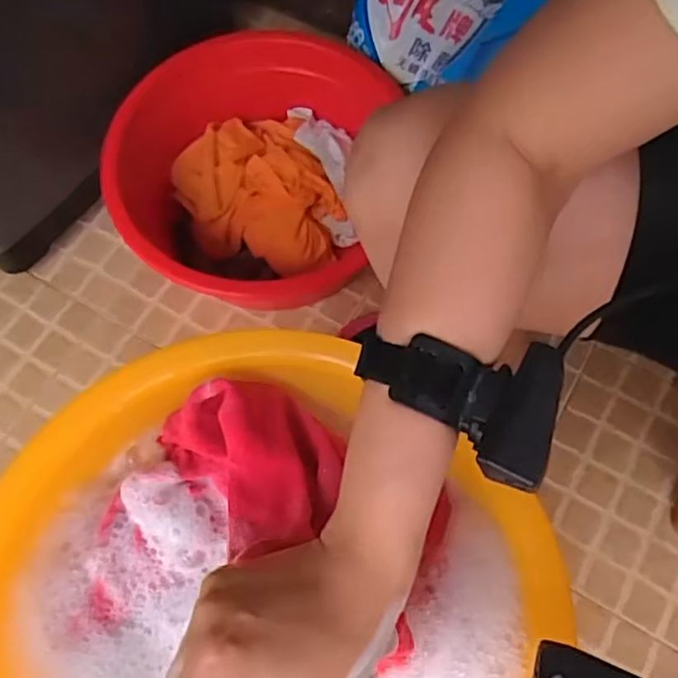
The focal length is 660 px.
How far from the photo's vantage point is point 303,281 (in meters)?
0.78

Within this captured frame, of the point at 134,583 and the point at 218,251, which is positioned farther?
the point at 218,251

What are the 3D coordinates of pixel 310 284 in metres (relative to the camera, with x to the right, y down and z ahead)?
(-0.034, -0.065, 0.784)

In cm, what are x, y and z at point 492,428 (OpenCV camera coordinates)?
(7.6, 4.4, 32.7)

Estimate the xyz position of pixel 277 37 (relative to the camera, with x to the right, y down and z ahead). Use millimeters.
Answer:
(-87, -426, 929)

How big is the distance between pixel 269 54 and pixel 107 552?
742mm

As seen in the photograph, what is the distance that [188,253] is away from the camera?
3.185ft

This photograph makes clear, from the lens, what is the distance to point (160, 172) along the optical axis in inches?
38.70

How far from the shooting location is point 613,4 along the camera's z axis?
28.4 centimetres

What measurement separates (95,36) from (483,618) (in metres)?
1.05

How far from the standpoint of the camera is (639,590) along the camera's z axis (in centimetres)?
79.7

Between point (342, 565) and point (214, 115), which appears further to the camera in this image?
point (214, 115)

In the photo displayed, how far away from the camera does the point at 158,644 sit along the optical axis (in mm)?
462

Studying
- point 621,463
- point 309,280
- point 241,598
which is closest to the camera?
point 241,598

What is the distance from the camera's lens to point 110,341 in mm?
914

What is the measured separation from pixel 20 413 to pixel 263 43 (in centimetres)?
61.3

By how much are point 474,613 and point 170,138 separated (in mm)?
798

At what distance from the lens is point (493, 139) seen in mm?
316

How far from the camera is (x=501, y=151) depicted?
0.32 meters

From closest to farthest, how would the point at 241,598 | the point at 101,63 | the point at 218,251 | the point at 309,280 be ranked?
the point at 241,598, the point at 309,280, the point at 218,251, the point at 101,63

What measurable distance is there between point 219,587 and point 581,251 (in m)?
0.30

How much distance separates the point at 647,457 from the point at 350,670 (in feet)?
2.25

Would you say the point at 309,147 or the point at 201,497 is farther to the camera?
the point at 309,147
